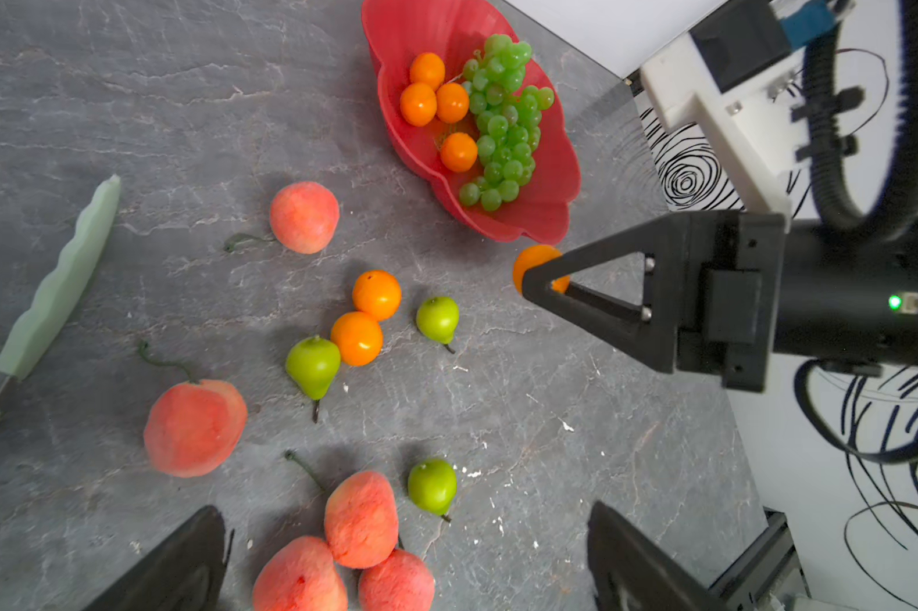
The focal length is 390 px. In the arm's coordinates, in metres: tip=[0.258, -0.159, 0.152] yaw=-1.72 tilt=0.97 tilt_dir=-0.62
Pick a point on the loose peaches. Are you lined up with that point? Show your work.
Loose peaches: pixel (361, 520)
Spot straight below the gripper: (251, 488)
Gap right in the image ≈ 0.045 m
Gap up in the image ≈ -0.014 m
Image right, in the arm's axes = (cos(yaw), sin(yaw)) = (cos(-1.72), sin(-1.72)) = (-0.149, -0.989)
Image up, in the arm's axes = (-sin(yaw), cos(yaw)) = (0.989, -0.149)
Move = gap right × image right + gap up × image up = 0.045 × (-0.149, -0.989) + (-0.014) × (0.989, -0.149) = (-0.021, -0.042) m
Target = tip + move = (0.258, -0.159) + (-0.021, -0.042) = (0.237, -0.201) m
Distance to move = √((-0.021)² + (-0.042)²) = 0.047 m
Lined up (within 0.02 m)? 0.047 ≥ 0.02, so no
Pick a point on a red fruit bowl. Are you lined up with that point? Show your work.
Red fruit bowl: pixel (397, 11)
Spot straight below the gripper: (251, 488)
Gap right in the image ≈ 0.065 m
Gap up in the image ≈ 0.342 m
Image right, in the arm's axes = (cos(yaw), sin(yaw)) = (cos(-1.72), sin(-1.72)) = (-0.149, -0.989)
Image up, in the arm's axes = (-sin(yaw), cos(yaw)) = (0.989, -0.149)
Move = gap right × image right + gap up × image up = 0.065 × (-0.149, -0.989) + 0.342 × (0.989, -0.149) = (0.329, -0.115) m
Target = tip + move = (0.258, -0.159) + (0.329, -0.115) = (0.587, -0.274) m
Distance to move = √(0.329² + (-0.115)²) = 0.349 m
Lined up (within 0.02 m)? 0.349 ≥ 0.02, so no
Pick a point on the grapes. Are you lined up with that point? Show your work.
Grapes: pixel (502, 121)
Spot straight below the gripper: (251, 488)
Gap right in the image ≈ 0.176 m
Gap up in the image ≈ 0.287 m
Image right, in the arm's axes = (cos(yaw), sin(yaw)) = (cos(-1.72), sin(-1.72)) = (-0.149, -0.989)
Image up, in the arm's axes = (-sin(yaw), cos(yaw)) = (0.989, -0.149)
Move = gap right × image right + gap up × image up = 0.176 × (-0.149, -0.989) + 0.287 × (0.989, -0.149) = (0.258, -0.217) m
Target = tip + move = (0.258, -0.159) + (0.258, -0.217) = (0.516, -0.376) m
Distance to move = √(0.258² + (-0.217)²) = 0.337 m
Lined up (within 0.02 m)? 0.337 ≥ 0.02, so no
